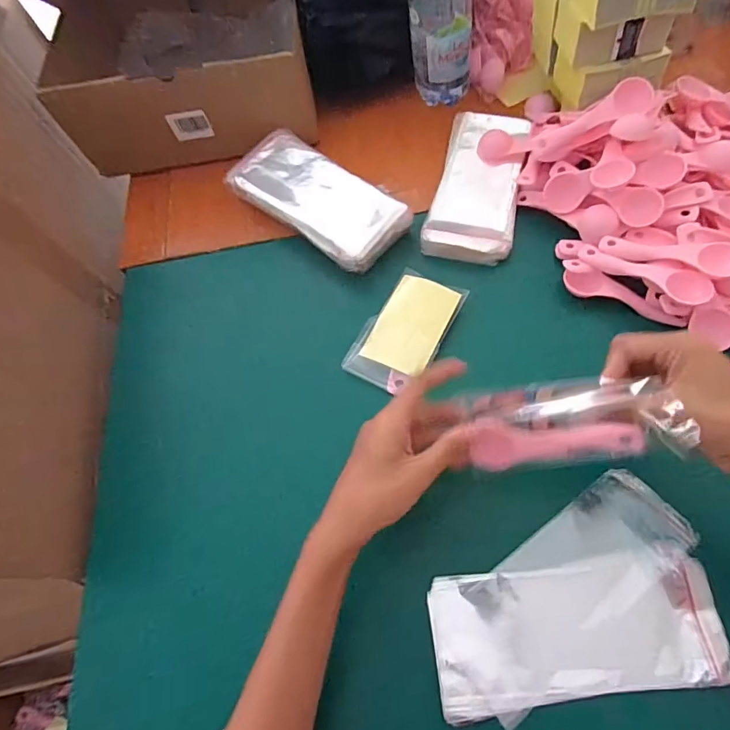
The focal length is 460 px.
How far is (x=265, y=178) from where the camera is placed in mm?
480

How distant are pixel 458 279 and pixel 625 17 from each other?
0.273 meters

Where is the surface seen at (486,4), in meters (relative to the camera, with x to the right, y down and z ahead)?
(0.144, -0.415, 0.517)

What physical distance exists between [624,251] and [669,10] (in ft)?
0.749

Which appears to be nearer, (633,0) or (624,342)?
(624,342)

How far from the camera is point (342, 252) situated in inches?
17.09

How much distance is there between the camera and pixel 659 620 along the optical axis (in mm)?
285

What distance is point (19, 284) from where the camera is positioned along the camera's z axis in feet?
1.421

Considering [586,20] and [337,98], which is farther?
[337,98]

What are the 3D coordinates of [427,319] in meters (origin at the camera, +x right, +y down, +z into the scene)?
(0.059, -0.041, 0.409)

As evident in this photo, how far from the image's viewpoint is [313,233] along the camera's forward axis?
44.7 centimetres

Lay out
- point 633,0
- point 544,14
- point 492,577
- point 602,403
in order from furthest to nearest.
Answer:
1. point 544,14
2. point 633,0
3. point 492,577
4. point 602,403

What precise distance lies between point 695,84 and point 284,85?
16.81 inches

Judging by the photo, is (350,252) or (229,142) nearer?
(350,252)

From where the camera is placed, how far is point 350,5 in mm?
505

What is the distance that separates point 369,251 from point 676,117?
339mm

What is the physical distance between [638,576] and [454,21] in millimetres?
529

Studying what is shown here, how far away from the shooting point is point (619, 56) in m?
0.431

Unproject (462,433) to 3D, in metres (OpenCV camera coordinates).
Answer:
(0.066, 0.045, 0.296)

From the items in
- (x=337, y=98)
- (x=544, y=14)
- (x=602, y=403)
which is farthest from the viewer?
(x=337, y=98)

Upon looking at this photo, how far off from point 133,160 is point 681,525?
63.3 centimetres

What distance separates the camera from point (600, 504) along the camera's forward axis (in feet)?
1.068

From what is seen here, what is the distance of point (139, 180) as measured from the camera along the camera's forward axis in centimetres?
56.9
